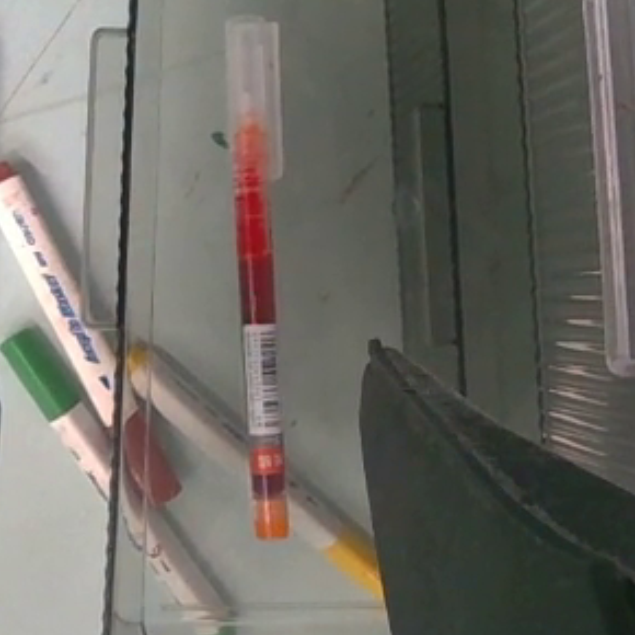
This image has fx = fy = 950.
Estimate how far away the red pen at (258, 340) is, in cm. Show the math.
True size: about 14.1 cm
Opposite edges: (252, 18), (262, 539)
Apparent size = sqrt((262 - 252)^2 + (539 - 18)^2) = 521 px
Depth = focal length * true size / apparent size = 950 * 14.1 / 521 = 25.7 cm
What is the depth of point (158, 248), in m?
0.319
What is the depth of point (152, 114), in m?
0.321
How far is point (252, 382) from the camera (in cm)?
25.2
